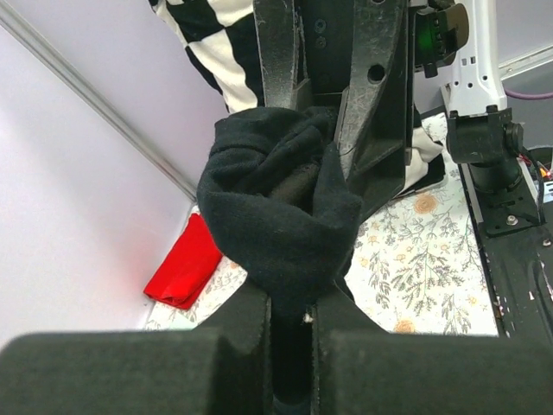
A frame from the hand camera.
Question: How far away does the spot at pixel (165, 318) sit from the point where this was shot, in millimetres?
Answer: The spot at pixel (165, 318) sits 825 mm from the camera.

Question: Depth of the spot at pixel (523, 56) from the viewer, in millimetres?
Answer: The spot at pixel (523, 56) has a depth from the camera of 699 mm.

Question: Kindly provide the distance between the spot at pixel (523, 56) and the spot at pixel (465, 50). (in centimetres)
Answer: As the crow flies, the spot at pixel (523, 56) to the spot at pixel (465, 50) is 38 cm.

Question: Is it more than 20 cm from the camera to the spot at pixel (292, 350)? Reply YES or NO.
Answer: NO

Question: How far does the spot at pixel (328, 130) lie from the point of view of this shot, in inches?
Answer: The camera sees the spot at pixel (328, 130) at a depth of 6 in.

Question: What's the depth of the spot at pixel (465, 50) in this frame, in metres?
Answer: The estimated depth of the spot at pixel (465, 50) from the camera is 0.44 m.

